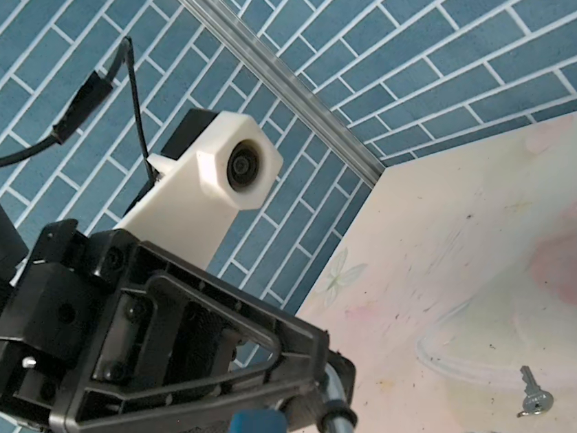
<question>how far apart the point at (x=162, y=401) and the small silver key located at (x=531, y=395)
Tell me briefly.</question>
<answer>roughly 12.4 in</answer>
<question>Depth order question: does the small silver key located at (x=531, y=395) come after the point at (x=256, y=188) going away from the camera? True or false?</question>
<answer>True</answer>
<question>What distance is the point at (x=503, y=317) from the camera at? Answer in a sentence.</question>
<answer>The point at (x=503, y=317) sits about 16.4 in away.</answer>
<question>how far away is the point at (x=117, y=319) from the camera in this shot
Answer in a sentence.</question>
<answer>It's 5.4 in away.</answer>
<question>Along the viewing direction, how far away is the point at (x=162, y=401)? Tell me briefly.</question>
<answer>Close to 5.0 in.</answer>
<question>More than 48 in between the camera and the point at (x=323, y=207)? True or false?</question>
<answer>False</answer>
